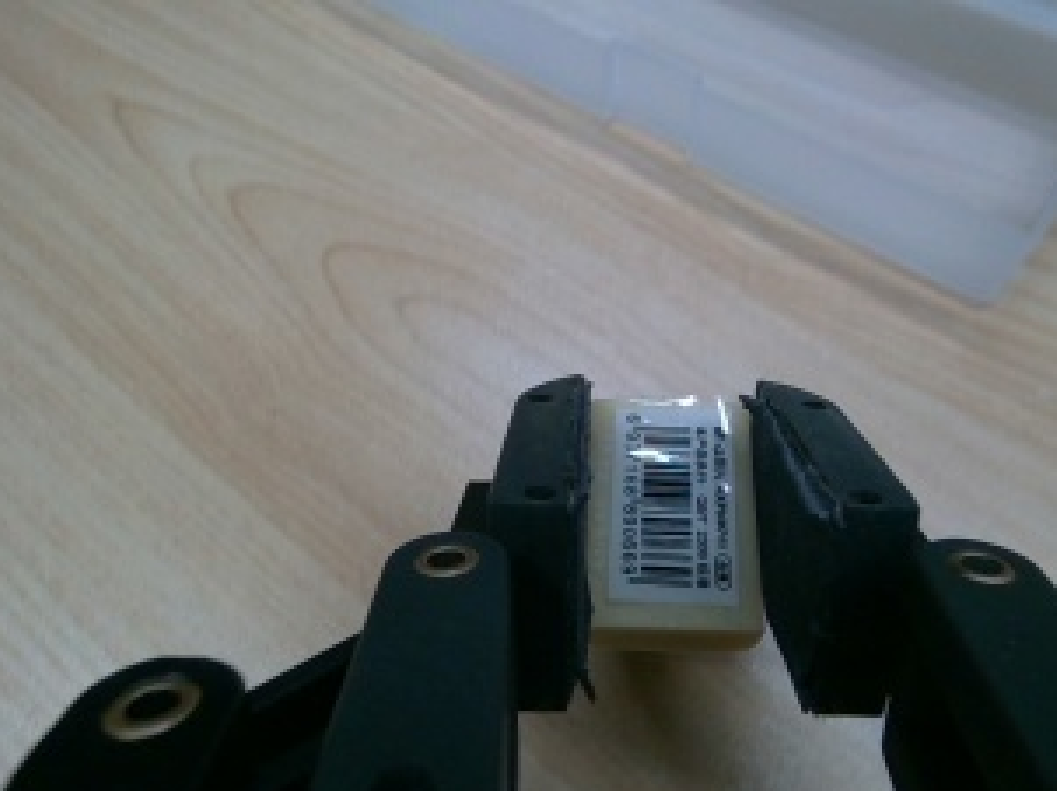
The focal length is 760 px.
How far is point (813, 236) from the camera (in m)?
0.161
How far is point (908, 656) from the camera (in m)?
0.074
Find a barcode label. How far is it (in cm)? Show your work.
Location: (673, 537)
Endpoints: (617, 502), (733, 502)
Size in pixels = 733 - 617 = 116 px
True size ~ 1.4 cm
Depth = focal length * true size / size in pixels = 760 * 1.4 / 116 = 9.2 cm
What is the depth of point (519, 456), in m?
0.084
